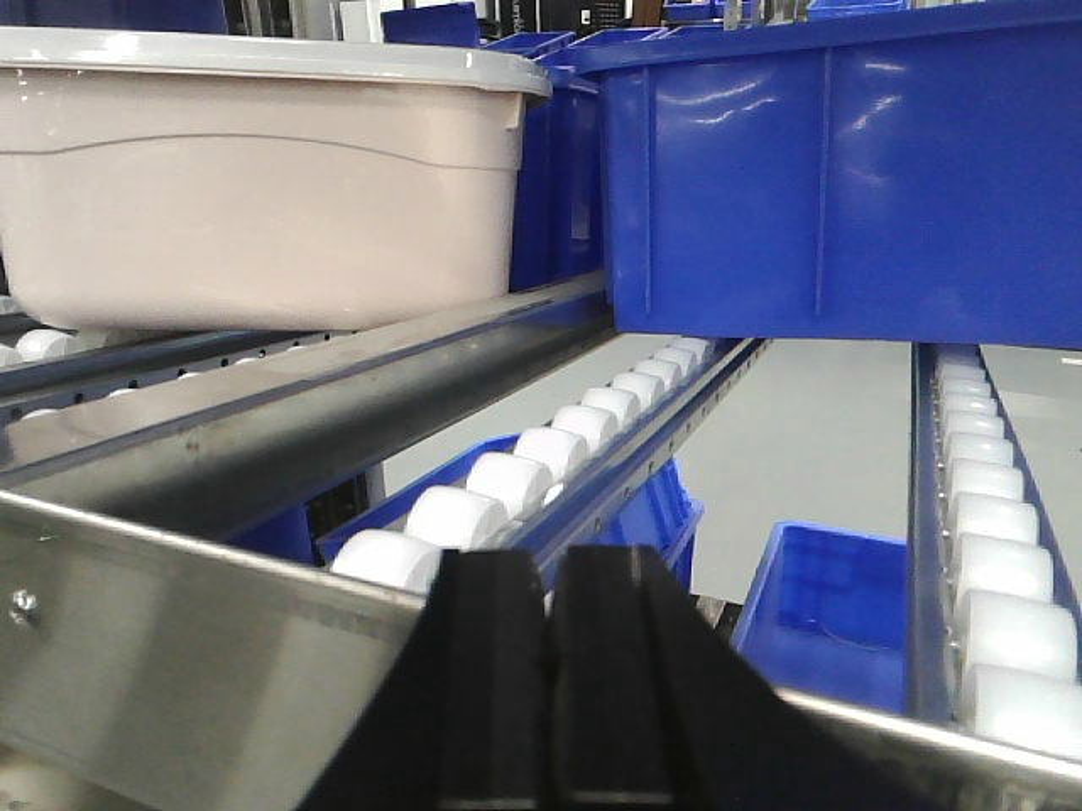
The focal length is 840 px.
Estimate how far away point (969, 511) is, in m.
0.265
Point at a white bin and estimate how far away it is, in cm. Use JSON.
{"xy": [256, 193], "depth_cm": 45.2}
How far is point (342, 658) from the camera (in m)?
0.155
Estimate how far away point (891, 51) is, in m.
0.438
